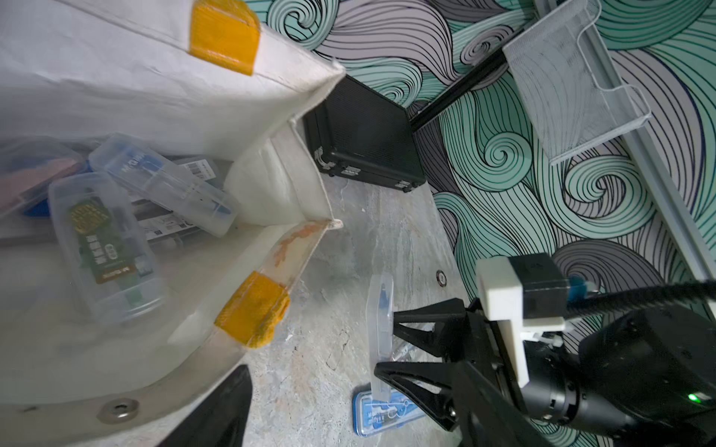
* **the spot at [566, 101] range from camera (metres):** 0.513
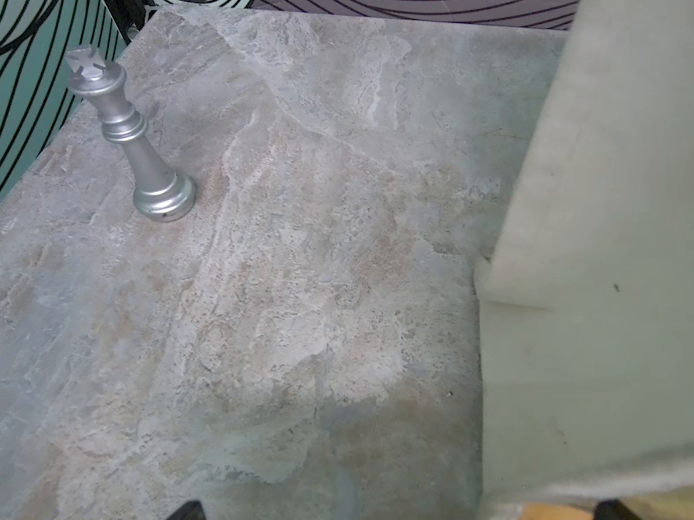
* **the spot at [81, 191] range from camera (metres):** 0.251
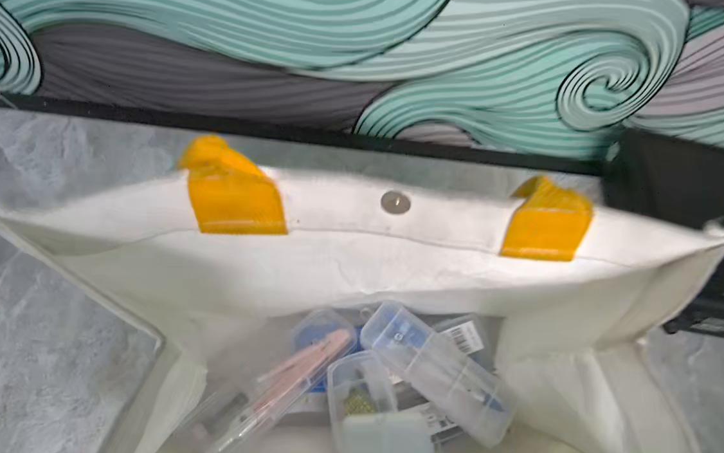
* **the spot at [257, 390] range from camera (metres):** 0.312
